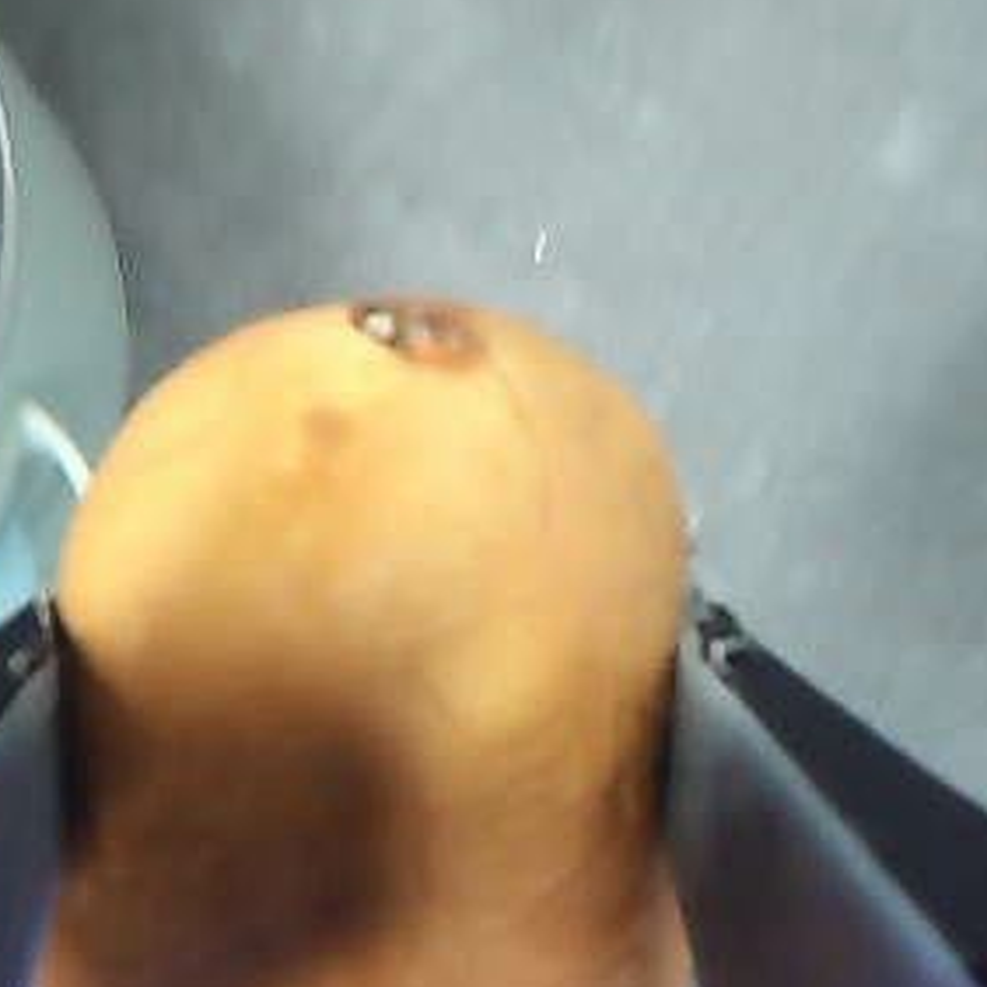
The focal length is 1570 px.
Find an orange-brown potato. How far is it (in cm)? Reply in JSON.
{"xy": [376, 565], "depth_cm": 10.7}
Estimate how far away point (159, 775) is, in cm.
11.1
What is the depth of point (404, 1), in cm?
48.7
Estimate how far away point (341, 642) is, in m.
0.106
